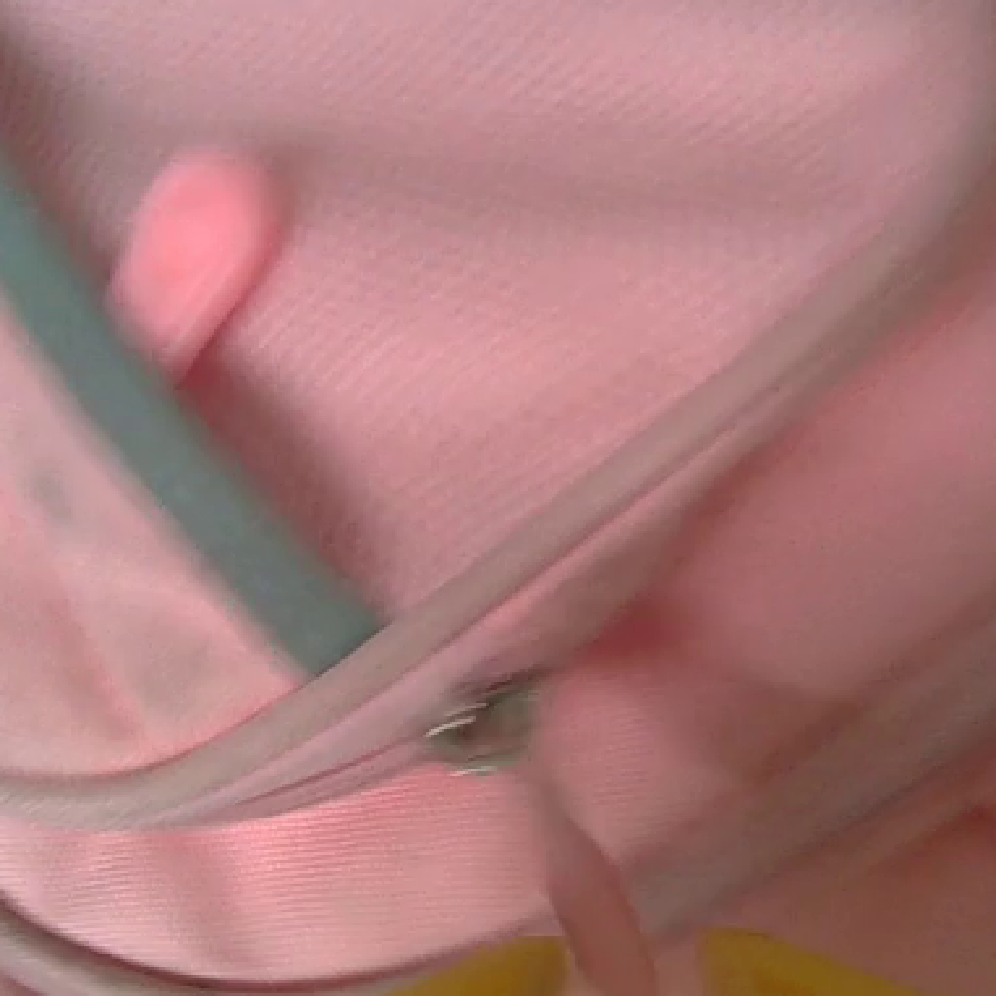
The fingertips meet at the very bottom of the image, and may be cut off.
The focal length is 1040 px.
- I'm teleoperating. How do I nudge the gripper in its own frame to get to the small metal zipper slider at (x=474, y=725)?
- 0.7in left, 0.4in up, 1.1in forward.
